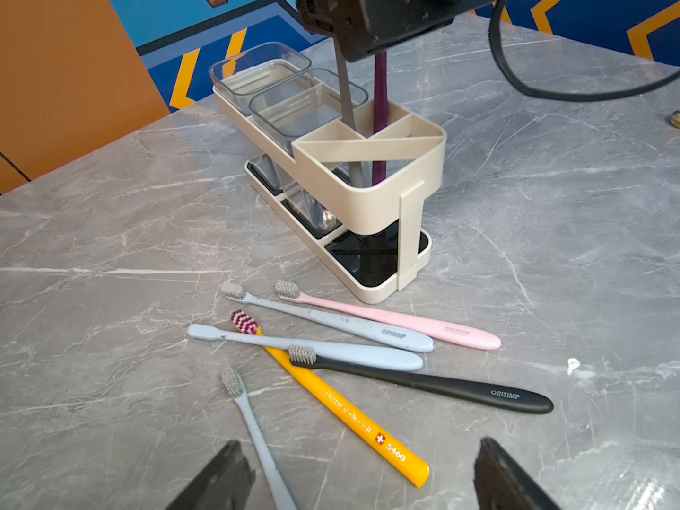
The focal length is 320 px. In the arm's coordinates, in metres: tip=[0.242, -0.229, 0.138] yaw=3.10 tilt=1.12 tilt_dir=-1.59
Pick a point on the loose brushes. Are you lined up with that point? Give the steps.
Loose brushes: at (349, 348)
Where the gripper would land if lowered vertically: (376, 497)
Error right in the image: about -0.018 m
Error up in the image: about 0.087 m
Image right, in the arm's axes = (cos(yaw), sin(yaw)) = (cos(3.10), sin(3.10)) = (-0.999, 0.042)
Image up, in the arm's axes = (-sin(yaw), cos(yaw)) = (-0.042, -0.999)
Move = error right * image right + error up * image up = -0.018 * (-0.999, 0.042) + 0.087 * (-0.042, -0.999) = (0.014, -0.088) m
New position = tip + move = (0.242, -0.229) + (0.014, -0.088) = (0.256, -0.317) m
Length of the move = sqrt(0.014^2 + (-0.088)^2) = 0.089 m
Lined up (within 0.02 m)? 0.089 >= 0.02, so no
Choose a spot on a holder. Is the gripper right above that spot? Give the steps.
Holder: at (380, 204)
Where the gripper would land if lowered vertically: (376, 497)
Error right in the image: about 0.010 m
Error up in the image: about 0.129 m
Image right, in the arm's axes = (cos(yaw), sin(yaw)) = (cos(3.10), sin(3.10)) = (-0.999, 0.042)
Image up, in the arm's axes = (-sin(yaw), cos(yaw)) = (-0.042, -0.999)
Move = error right * image right + error up * image up = 0.010 * (-0.999, 0.042) + 0.129 * (-0.042, -0.999) = (-0.015, -0.128) m
New position = tip + move = (0.242, -0.229) + (-0.015, -0.128) = (0.227, -0.357) m
Length of the move = sqrt((-0.015)^2 + (-0.128)^2) = 0.129 m
Lined up (within 0.02 m)? 0.129 >= 0.02, so no
